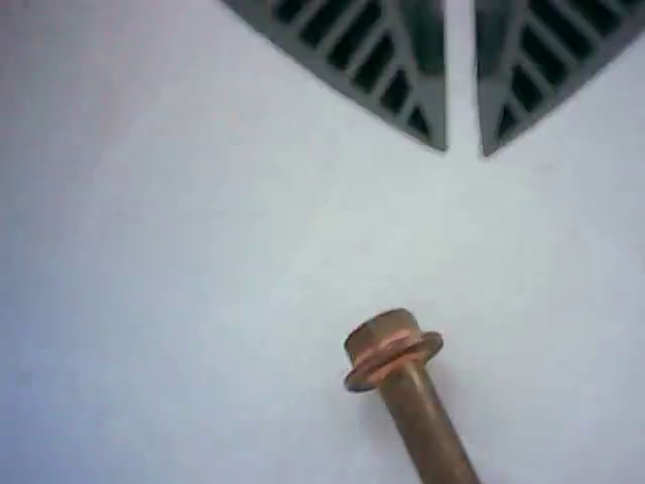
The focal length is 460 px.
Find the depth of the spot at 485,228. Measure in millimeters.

220 millimeters from the camera.

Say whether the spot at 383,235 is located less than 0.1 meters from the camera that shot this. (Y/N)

N

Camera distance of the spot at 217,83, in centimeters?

The spot at 217,83 sits about 19.2 centimeters away.

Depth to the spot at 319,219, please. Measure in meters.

Estimated at 0.218 meters.

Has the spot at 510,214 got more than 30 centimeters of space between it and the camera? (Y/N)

N

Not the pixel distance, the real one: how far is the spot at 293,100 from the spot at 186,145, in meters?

It comes to 0.051 meters.

